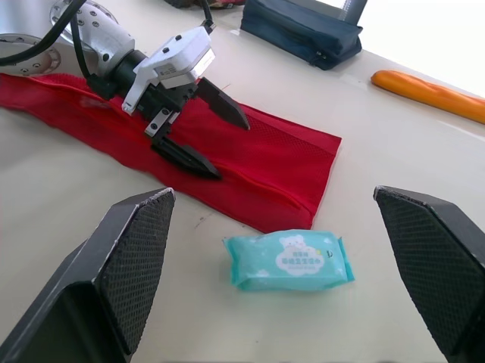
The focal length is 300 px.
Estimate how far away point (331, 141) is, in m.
0.38
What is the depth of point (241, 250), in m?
0.22
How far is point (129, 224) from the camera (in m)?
0.07
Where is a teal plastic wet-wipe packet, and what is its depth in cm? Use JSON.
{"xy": [289, 260], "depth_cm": 22.2}
